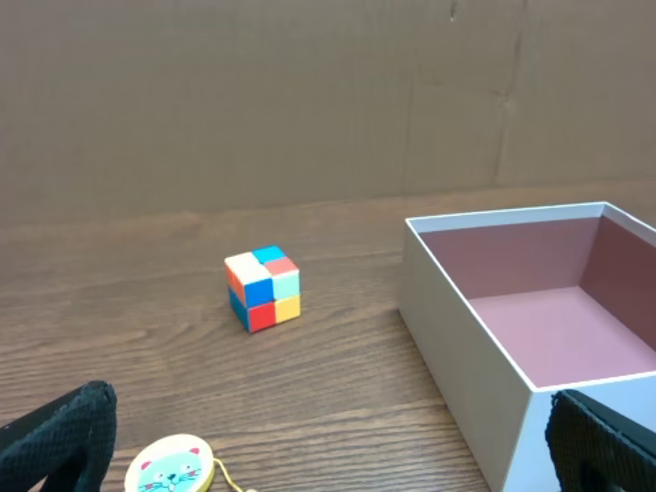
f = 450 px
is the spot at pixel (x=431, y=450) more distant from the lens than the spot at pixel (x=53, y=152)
no
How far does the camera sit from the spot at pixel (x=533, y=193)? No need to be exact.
65 centimeters
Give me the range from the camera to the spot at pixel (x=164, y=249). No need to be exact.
51 centimeters
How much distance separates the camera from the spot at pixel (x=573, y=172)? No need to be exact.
68 centimeters
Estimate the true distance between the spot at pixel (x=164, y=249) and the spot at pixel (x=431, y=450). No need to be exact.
36 centimeters
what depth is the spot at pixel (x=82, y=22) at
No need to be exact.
48 centimeters
